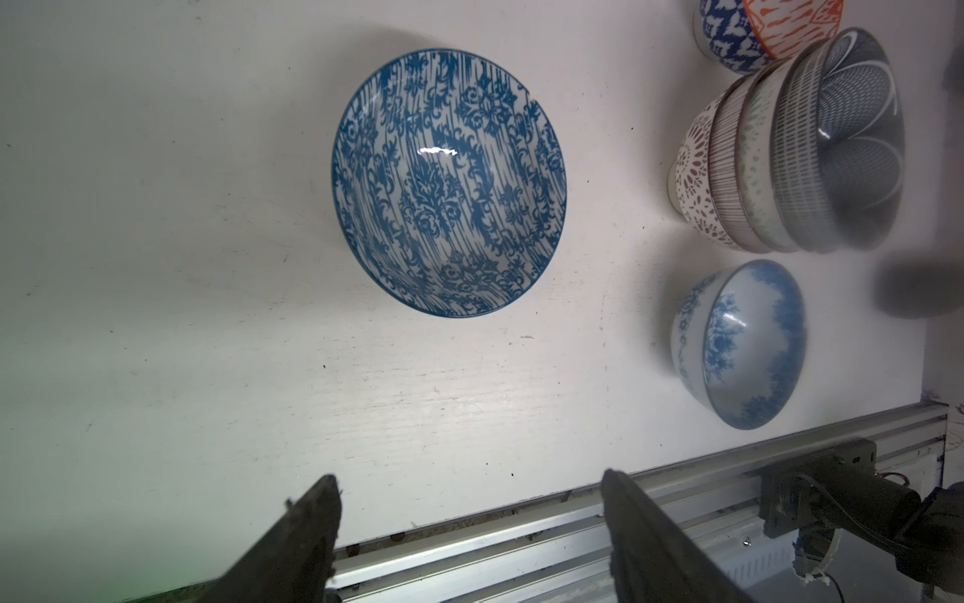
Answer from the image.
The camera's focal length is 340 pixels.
Query: Question for the scene: gripper goes 10 centimetres ahead in its facing direction — is the blue patterned bowl located at <450, 170> still beyond it?
Result: Yes.
Query: What is the projected distance from the fingertips to the blue-and-white bowl located at <738, 340> along the approach direction?
Result: Around 18.7 centimetres forward.
Query: The gripper needs to line up with the blue patterned bowl located at <450, 170>; what side-to-side move does that take?
Result: Best guess: 1.6 centimetres to the left.
Query: Do I correct left or right to get aligned with the blue-and-white bowl located at <738, 340>?
Result: right
Query: What is the vertical displacement of the blue patterned bowl located at <450, 170> from the gripper axis in the end effector's frame?
Result: About 6.0 centimetres up.
